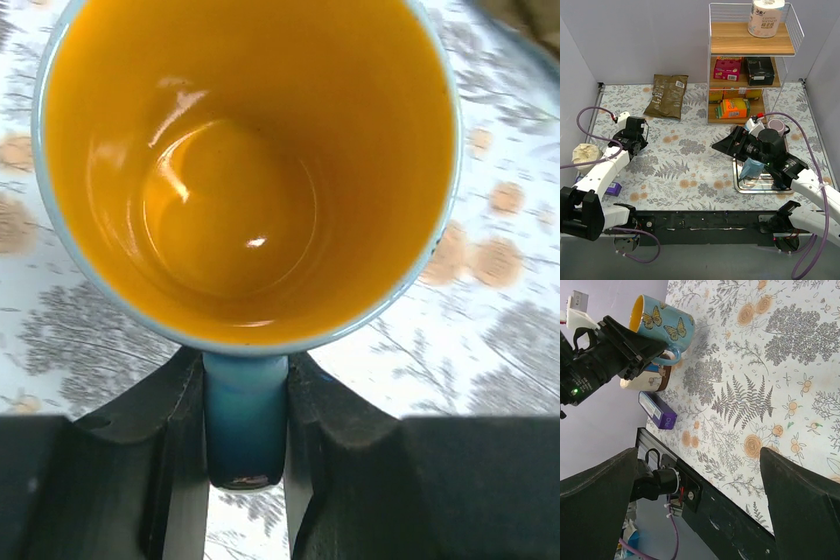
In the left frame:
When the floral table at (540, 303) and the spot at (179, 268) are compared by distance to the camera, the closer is the spot at (179, 268).
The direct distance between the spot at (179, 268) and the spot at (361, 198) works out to 0.060 m.
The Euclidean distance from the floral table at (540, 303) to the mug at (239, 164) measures 0.232 m.
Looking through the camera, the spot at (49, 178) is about 0.082 m away.
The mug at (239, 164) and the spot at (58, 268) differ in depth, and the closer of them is the mug at (239, 164).
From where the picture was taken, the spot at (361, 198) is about 0.123 m away.
